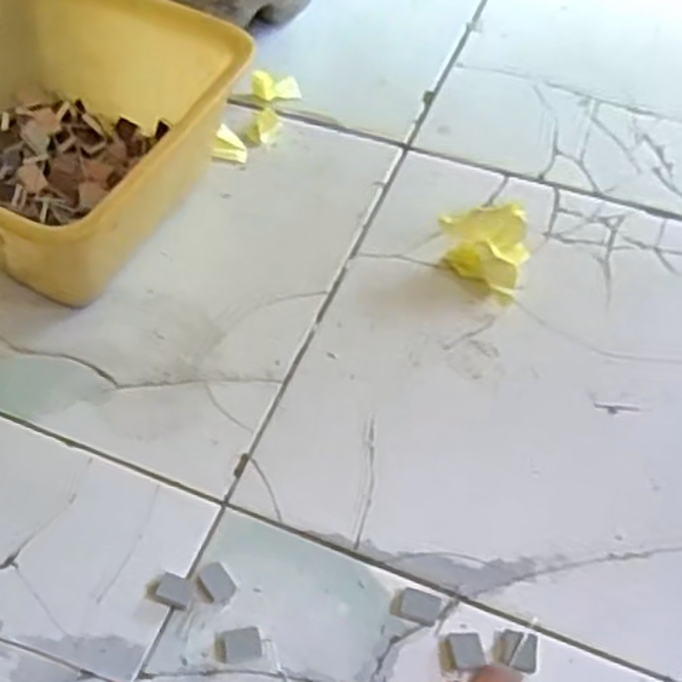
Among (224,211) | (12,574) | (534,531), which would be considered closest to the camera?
(12,574)

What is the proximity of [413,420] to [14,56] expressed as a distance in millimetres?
484

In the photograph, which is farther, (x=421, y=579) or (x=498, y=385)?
(x=498, y=385)

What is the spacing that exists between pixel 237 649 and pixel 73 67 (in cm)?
54.4

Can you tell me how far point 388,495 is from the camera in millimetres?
614

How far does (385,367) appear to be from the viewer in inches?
26.85

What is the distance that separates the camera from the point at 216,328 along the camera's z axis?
687 mm

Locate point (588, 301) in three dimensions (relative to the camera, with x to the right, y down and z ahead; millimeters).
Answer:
(186, -26, 732)

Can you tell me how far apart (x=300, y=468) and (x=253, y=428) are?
0.157 ft

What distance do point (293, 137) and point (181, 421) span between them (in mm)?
314

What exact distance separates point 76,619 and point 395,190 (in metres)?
0.457

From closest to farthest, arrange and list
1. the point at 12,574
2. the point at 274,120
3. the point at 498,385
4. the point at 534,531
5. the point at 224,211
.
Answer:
1. the point at 12,574
2. the point at 534,531
3. the point at 498,385
4. the point at 224,211
5. the point at 274,120

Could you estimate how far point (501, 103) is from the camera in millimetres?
875

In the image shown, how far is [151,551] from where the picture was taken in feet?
1.861

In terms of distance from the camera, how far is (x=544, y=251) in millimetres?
753

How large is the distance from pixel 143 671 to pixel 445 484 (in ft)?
0.809

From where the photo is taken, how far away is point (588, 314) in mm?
726

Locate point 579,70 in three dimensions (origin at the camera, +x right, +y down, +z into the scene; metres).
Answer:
(0.214, -0.246, 0.909)

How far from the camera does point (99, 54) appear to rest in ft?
2.558

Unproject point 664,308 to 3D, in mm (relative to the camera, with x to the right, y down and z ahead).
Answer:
(243, -19, 737)

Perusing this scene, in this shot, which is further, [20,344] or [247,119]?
[247,119]

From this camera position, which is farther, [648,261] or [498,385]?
[648,261]

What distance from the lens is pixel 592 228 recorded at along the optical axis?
0.788 meters
